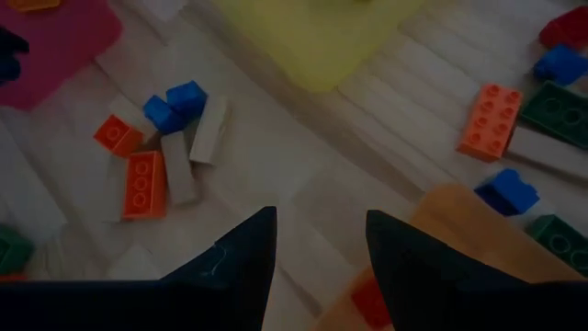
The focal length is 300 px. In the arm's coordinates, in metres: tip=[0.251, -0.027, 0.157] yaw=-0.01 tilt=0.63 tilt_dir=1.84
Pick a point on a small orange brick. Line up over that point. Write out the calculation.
Small orange brick: at (492, 118)
Going straight down, the gripper lands at: (346, 232)
Error right in the image ≈ 0.130 m
Error up in the image ≈ 0.096 m
Image right, in the arm's axes = (cos(yaw), sin(yaw)) = (cos(-0.01), sin(-0.01)) = (1.000, -0.010)
Image up, in the arm's axes = (-sin(yaw), cos(yaw)) = (0.010, 1.000)
Move = error right × image right + error up × image up = 0.130 × (1.000, -0.010) + 0.096 × (0.010, 1.000) = (0.131, 0.095) m
Goal = tip + move = (0.251, -0.027) + (0.131, 0.095) = (0.382, 0.068) m
Distance to move = √(0.131² + 0.095²) = 0.162 m
Already lined up (within 0.02 m)? 0.162 ≥ 0.02, so no
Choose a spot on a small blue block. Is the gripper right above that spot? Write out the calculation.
Small blue block: at (509, 196)
Going straight down, the gripper lands at: (346, 232)
Error right in the image ≈ 0.127 m
Error up in the image ≈ 0.026 m
Image right, in the arm's axes = (cos(yaw), sin(yaw)) = (cos(-0.01), sin(-0.01)) = (1.000, -0.010)
Image up, in the arm's axes = (-sin(yaw), cos(yaw)) = (0.010, 1.000)
Move = error right × image right + error up × image up = 0.127 × (1.000, -0.010) + 0.026 × (0.010, 1.000) = (0.127, 0.025) m
Goal = tip + move = (0.251, -0.027) + (0.127, 0.025) = (0.378, -0.002) m
Distance to move = √(0.127² + 0.025²) = 0.129 m
Lined up (within 0.02 m)? 0.129 ≥ 0.02, so no
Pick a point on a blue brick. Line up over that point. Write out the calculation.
Blue brick: at (170, 123)
Going straight down, the gripper lands at: (346, 232)
Error right in the image ≈ -0.172 m
Error up in the image ≈ 0.107 m
Image right, in the arm's axes = (cos(yaw), sin(yaw)) = (cos(-0.01), sin(-0.01)) = (1.000, -0.010)
Image up, in the arm's axes = (-sin(yaw), cos(yaw)) = (0.010, 1.000)
Move = error right × image right + error up × image up = -0.172 × (1.000, -0.010) + 0.107 × (0.010, 1.000) = (-0.171, 0.109) m
Goal = tip + move = (0.251, -0.027) + (-0.171, 0.109) = (0.080, 0.082) m
Distance to move = √((-0.171)² + 0.109²) = 0.203 m
Already lined up (within 0.02 m)? 0.203 ≥ 0.02, so no
